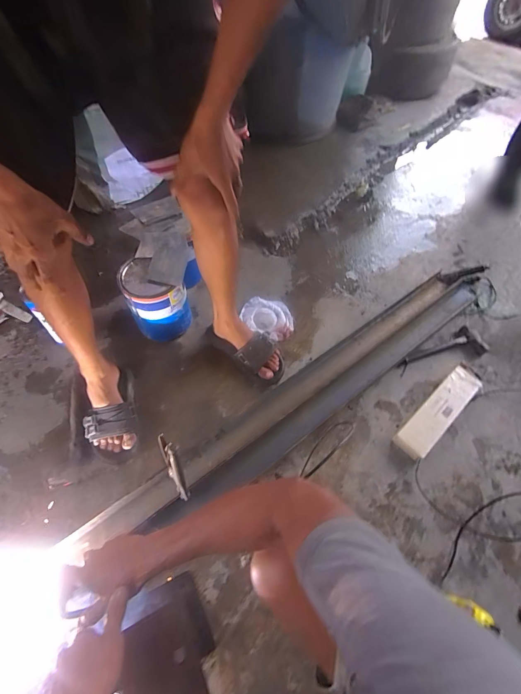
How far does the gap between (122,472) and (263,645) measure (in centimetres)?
45.4

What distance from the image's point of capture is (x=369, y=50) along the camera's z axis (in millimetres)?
1543

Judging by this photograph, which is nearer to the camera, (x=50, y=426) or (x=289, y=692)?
(x=289, y=692)

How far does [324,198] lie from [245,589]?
1.37 meters

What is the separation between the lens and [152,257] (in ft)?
2.94

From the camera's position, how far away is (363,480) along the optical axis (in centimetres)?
79.8

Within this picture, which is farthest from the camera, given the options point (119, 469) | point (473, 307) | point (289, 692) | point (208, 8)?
point (473, 307)

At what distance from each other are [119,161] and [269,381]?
92.5 cm

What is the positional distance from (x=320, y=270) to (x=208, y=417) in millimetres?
659

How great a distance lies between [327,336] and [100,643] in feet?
2.78

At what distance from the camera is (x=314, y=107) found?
5.088 feet

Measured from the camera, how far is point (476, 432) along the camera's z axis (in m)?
0.87

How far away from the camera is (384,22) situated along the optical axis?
3.898 feet

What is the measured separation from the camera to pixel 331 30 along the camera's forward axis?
1185 mm

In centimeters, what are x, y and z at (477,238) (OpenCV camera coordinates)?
(83.5, -42.0, 127.6)

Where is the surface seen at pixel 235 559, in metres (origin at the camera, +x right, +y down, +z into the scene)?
(-0.053, 0.453, 0.705)

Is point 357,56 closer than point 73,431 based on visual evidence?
No

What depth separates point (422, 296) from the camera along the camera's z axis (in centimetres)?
110.3

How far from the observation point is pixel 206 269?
761 mm

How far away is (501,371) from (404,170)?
1.03 m

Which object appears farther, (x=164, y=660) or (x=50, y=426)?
(x=50, y=426)

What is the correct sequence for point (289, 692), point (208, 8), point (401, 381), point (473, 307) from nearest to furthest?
point (208, 8) < point (289, 692) < point (401, 381) < point (473, 307)

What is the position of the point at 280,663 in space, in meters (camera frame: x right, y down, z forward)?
(0.037, 0.578, 0.604)
